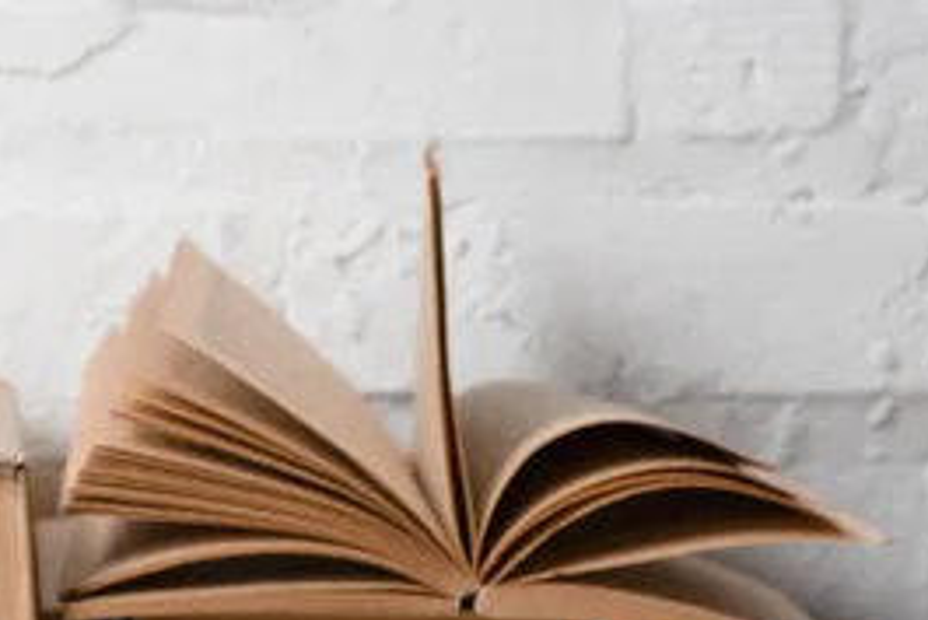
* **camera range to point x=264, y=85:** 1.52 m
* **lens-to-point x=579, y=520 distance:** 1.35 m
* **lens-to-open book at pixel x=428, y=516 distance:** 1.31 m
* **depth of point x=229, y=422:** 1.30 m
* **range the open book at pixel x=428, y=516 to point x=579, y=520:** 0.06 m
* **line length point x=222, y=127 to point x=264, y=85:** 0.02 m
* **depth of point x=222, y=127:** 1.52 m
